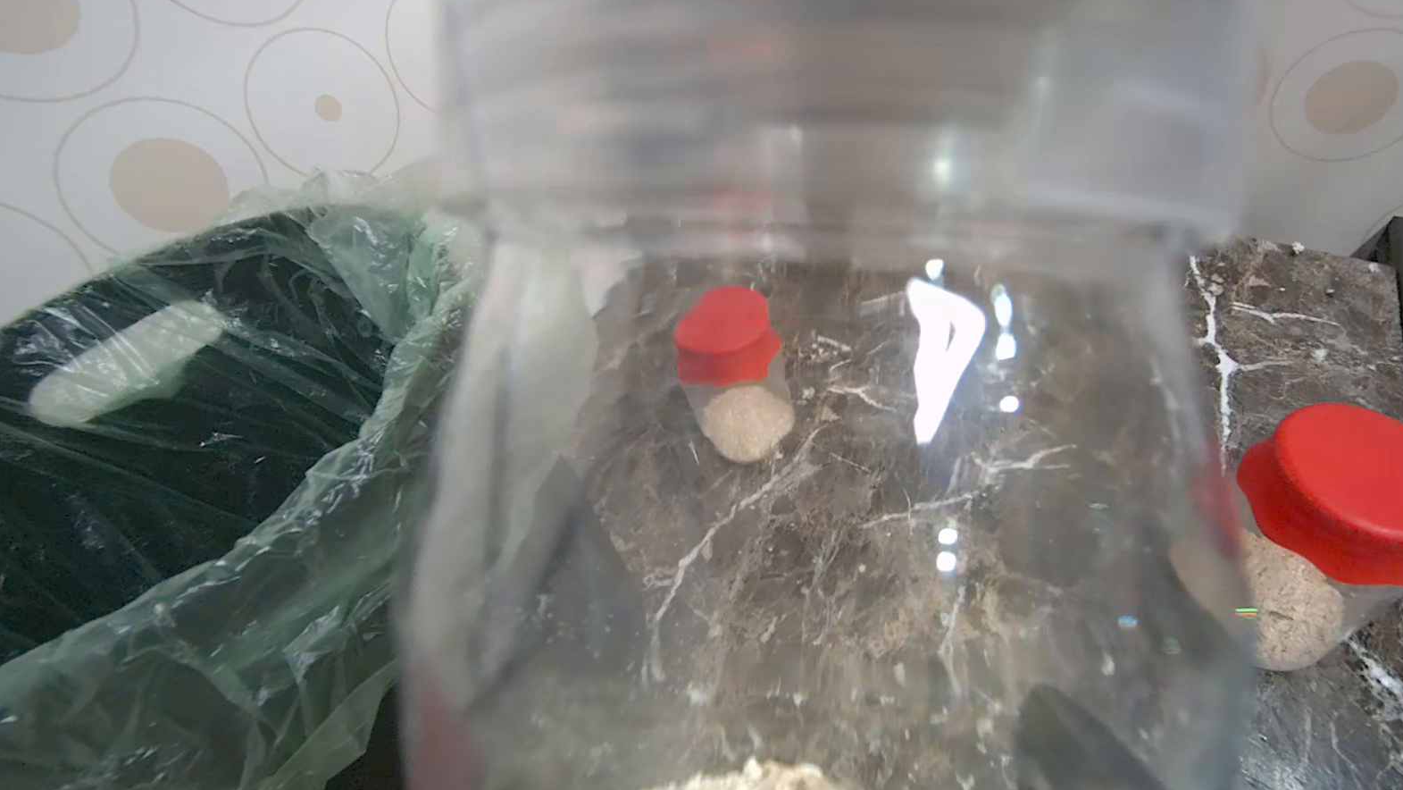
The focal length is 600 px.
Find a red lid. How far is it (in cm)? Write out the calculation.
Pixel: (1356, 495)
Opposite edges: (1312, 562), (1398, 421)
Size in the image = √((1398 − 1312)² + (562 − 421)²) = 165 px
Physical size ≈ 7.2 cm
Depth = focal length × physical size / size in the image = 600 × 7.2 / 165 = 26.2 cm
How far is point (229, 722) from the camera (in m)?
0.153
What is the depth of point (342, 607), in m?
0.158
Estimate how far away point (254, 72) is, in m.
0.426
